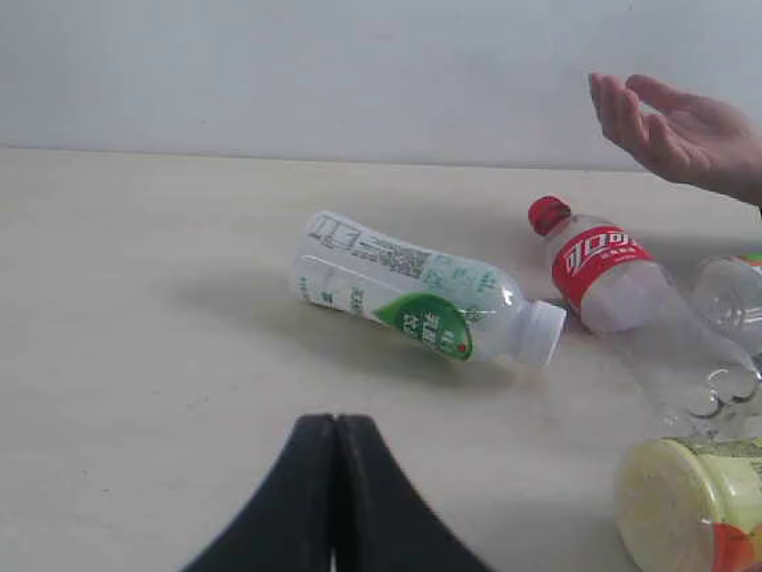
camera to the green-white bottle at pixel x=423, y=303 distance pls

40.0cm

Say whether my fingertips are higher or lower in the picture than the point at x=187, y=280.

lower

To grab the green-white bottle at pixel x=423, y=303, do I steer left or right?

right

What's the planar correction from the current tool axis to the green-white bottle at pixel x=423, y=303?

right by 5.3cm, then down by 7.7cm

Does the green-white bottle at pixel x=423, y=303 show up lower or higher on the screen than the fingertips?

higher

